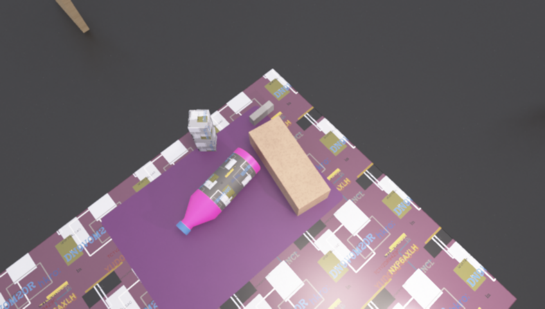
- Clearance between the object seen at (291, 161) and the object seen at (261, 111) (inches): 1.4 inches
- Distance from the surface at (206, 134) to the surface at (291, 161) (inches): 7.5 inches
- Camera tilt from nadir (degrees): 22°
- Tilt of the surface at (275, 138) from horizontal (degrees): 0°
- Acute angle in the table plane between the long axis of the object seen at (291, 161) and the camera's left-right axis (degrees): 58°
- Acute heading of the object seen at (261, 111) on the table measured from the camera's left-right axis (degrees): 43°
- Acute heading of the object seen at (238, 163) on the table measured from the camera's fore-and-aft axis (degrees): 42°
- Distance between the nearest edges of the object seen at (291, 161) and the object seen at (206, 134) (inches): 3.1 inches
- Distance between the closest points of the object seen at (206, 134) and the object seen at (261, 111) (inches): 3.4 inches
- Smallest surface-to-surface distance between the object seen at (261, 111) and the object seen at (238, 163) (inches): 3.3 inches
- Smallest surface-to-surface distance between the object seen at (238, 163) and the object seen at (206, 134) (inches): 1.9 inches
